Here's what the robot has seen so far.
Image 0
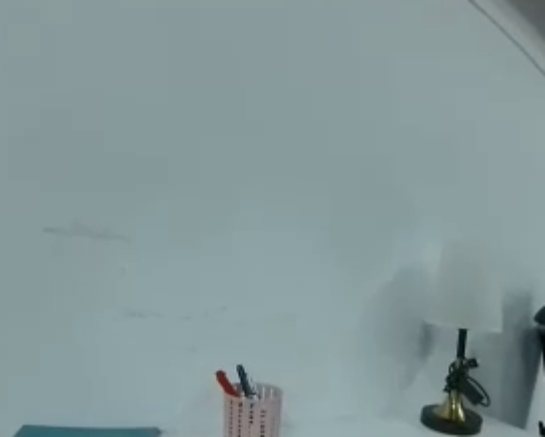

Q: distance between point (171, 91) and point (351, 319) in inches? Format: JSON {"value_in": 20.7}
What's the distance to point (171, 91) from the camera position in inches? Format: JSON {"value_in": 21.1}
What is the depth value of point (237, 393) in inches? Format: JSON {"value_in": 14.8}
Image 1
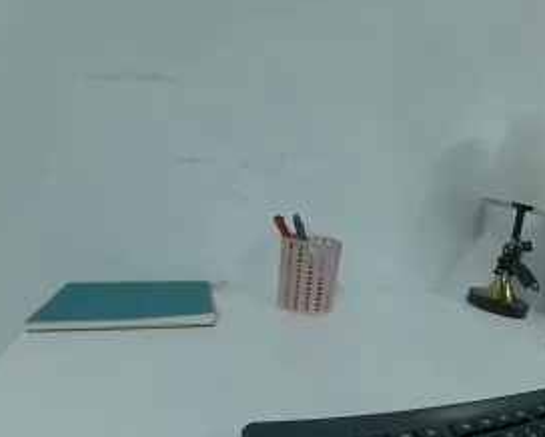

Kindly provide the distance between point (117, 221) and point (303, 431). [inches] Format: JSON {"value_in": 15.7}
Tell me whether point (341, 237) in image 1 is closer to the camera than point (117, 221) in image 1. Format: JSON {"value": false}
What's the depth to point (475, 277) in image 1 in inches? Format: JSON {"value_in": 23.3}
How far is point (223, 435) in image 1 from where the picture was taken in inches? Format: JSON {"value_in": 6.2}
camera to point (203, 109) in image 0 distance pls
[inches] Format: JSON {"value_in": 21.5}
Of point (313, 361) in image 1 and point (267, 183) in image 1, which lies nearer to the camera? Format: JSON {"value": "point (313, 361) in image 1"}
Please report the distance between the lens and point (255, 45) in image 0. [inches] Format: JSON {"value_in": 24.0}
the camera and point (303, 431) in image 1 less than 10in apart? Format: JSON {"value": true}
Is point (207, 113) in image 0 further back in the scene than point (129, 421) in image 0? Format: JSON {"value": true}
